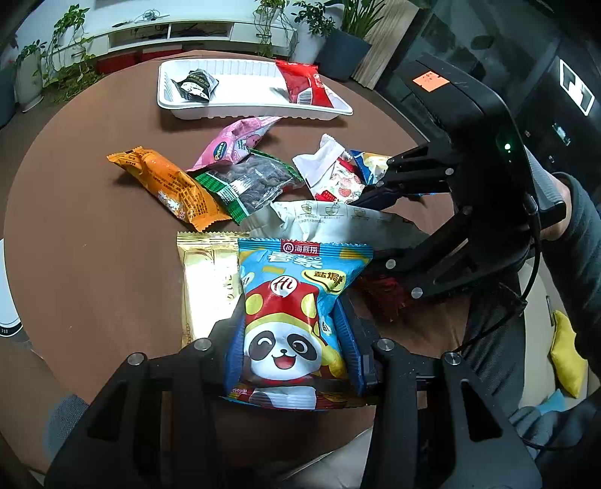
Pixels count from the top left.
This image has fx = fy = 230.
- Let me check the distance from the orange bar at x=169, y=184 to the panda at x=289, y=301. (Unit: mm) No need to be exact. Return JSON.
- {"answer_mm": 159}
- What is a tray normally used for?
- A tray is normally used for holding or carrying things.
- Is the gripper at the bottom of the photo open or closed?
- It is closed around a packet.
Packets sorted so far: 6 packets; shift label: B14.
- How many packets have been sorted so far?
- 6 packets
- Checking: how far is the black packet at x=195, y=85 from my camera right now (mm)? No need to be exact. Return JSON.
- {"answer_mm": 247}
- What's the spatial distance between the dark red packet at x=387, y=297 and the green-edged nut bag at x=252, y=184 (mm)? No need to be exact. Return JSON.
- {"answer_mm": 153}
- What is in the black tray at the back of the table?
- The tray is white; it holds small packets.
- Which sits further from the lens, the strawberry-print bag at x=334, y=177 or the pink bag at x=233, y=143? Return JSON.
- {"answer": "strawberry-print bag"}
